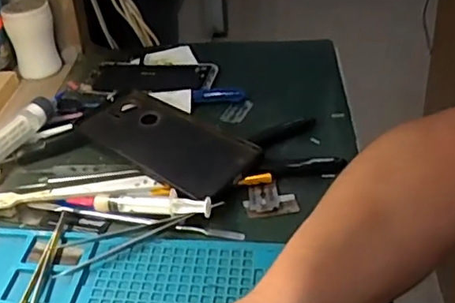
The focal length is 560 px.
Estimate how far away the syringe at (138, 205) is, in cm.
43.0
